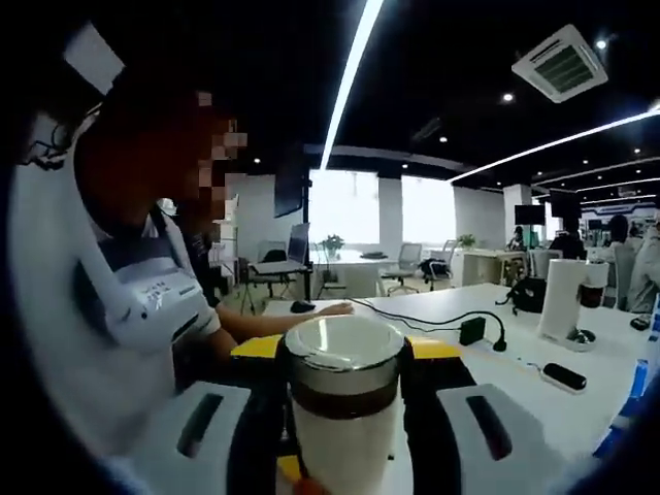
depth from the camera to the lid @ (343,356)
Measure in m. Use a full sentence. The estimated depth of the lid @ (343,356) from the camera is 0.083 metres.
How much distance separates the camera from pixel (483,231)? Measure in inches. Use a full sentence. From where the picture was taken, pixel (483,231) is about 204.2 inches away.
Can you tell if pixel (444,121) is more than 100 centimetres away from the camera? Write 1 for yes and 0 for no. 1
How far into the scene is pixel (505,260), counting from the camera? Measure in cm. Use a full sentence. From the lens, pixel (505,260) is about 299.5 centimetres away.
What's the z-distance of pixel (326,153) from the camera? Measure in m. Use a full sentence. Pixel (326,153) appears at a camera distance of 4.009 metres.
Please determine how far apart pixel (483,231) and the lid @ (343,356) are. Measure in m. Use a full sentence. As the crow flies, pixel (483,231) to the lid @ (343,356) is 6.479 metres.
